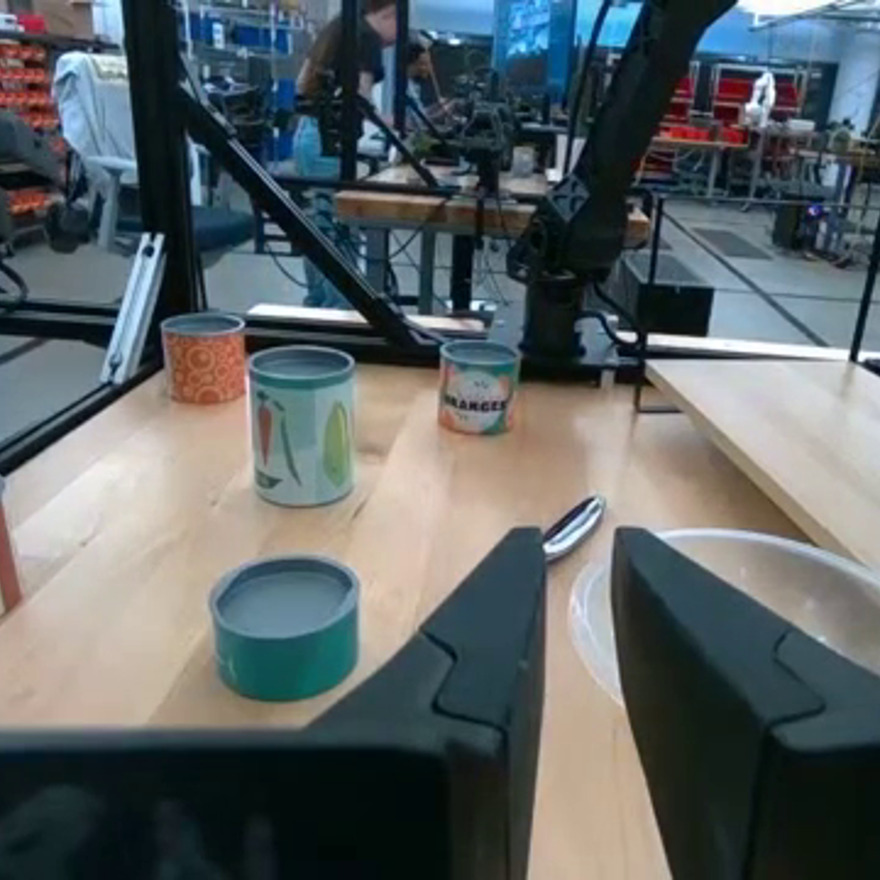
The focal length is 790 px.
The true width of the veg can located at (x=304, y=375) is six centimetres.
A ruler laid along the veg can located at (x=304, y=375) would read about ten centimetres.
